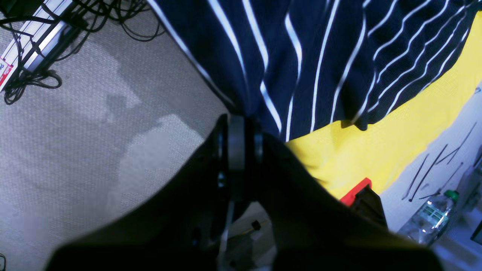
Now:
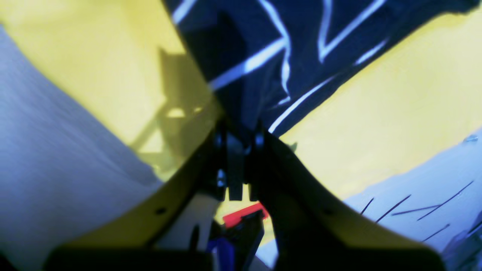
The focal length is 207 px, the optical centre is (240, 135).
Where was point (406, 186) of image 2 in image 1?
[443, 138]
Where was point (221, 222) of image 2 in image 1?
[348, 201]
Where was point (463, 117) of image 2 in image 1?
[479, 76]
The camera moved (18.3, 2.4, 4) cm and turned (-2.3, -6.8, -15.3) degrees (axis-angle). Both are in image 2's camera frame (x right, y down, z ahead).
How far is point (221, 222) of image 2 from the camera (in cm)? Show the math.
In image 1: (348, 201)
Lens distortion: small
Without the rotation = (348, 201) rotated by (2.3, 6.8, 15.3) degrees = (357, 227)
Disparity in x = 357 - 221 = 136 px
Pixels from centre = 357 - 240 = 117 px
Depth = (focal length * move right - pixels from centre * move ahead) / disparity = (207 * 18.3 - 117 * 4) / 136 = (3788.1 - 468) / 136 = 3320.1 / 136 = 24.4 cm
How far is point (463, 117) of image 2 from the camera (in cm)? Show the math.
In image 1: (479, 76)
Lens distortion: too large to triangulate
Depth by eye ~ 24.7 cm
